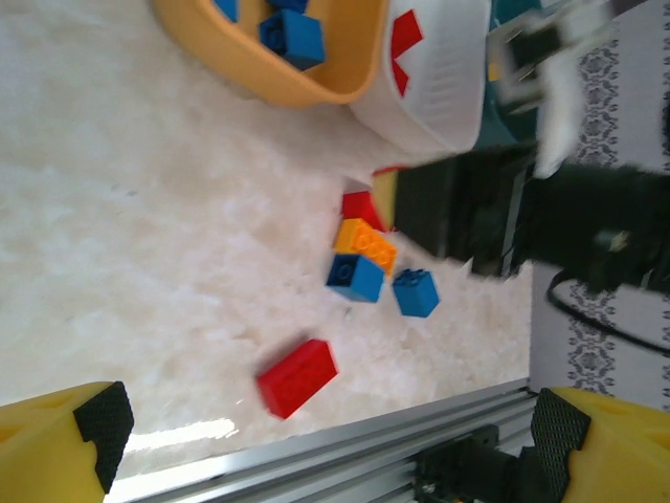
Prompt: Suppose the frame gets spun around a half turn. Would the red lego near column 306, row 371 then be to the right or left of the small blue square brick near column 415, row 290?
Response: Right.

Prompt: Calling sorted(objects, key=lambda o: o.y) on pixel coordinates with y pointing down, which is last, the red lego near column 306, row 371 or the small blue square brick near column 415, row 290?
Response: The red lego.

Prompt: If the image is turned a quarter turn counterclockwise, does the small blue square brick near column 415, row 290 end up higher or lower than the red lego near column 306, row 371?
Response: Higher.

